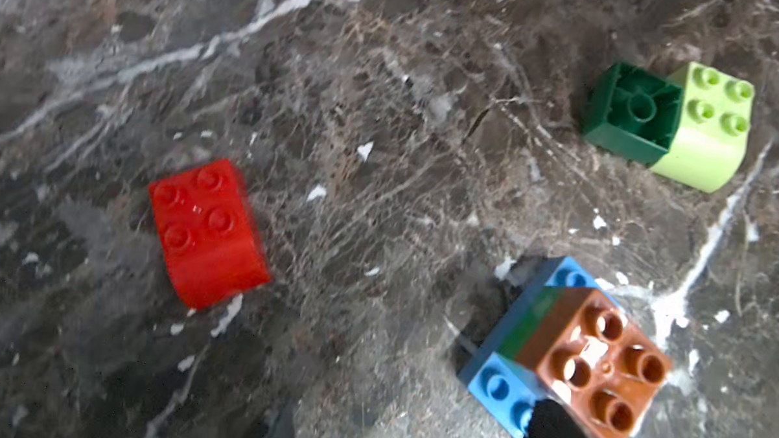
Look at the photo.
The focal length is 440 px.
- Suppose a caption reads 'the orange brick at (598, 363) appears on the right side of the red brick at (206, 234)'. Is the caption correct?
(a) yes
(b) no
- (a) yes
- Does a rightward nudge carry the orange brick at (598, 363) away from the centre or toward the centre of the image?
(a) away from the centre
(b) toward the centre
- (a) away from the centre
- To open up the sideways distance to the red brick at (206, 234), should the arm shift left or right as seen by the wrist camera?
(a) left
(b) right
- (b) right
